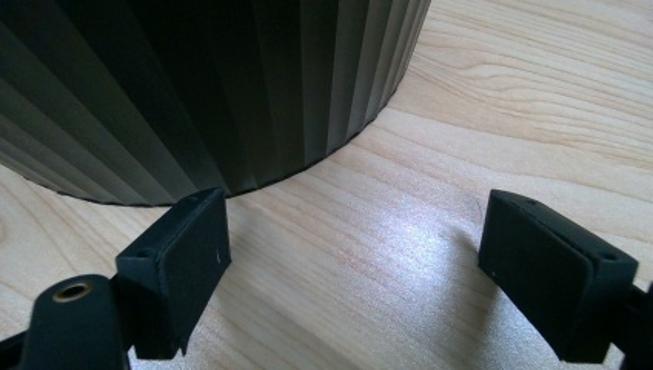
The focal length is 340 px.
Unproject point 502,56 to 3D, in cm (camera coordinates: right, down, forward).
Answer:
(7.8, -5.7, 14.7)

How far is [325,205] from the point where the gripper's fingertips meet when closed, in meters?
0.009

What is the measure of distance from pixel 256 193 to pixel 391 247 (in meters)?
0.048

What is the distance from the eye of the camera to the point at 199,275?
0.232 ft

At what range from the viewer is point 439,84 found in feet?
0.453

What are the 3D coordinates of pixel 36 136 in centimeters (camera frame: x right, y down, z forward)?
(-6.5, -1.1, 7.4)

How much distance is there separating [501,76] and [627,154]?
5.4cm

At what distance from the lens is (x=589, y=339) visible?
0.200ft

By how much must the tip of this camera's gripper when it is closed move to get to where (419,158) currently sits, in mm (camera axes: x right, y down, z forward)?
(25, -16, 7)

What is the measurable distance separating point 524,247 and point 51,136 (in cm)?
10.7

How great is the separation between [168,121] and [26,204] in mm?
77

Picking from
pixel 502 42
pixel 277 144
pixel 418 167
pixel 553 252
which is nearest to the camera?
pixel 553 252

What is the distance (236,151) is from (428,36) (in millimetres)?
112

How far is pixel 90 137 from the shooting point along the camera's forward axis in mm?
74

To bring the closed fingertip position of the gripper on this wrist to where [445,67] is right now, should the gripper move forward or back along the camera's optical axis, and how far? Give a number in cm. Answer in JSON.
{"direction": "forward", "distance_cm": 3.0}

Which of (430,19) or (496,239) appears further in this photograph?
(430,19)

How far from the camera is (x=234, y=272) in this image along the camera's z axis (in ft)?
0.327

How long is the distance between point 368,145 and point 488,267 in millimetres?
56

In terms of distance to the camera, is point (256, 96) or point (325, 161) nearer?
point (256, 96)

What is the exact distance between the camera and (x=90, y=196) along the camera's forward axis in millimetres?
106

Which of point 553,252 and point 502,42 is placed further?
point 502,42

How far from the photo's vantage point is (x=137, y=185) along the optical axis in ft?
0.315

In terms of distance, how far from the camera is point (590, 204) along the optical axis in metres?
0.112

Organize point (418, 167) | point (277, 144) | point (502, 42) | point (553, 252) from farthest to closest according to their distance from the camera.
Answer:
point (502, 42)
point (418, 167)
point (277, 144)
point (553, 252)

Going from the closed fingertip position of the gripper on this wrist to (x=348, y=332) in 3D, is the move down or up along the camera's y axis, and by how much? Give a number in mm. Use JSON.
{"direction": "down", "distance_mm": 34}

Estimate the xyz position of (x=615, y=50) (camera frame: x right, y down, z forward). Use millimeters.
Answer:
(130, -60, 149)

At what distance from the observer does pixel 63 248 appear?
103 millimetres
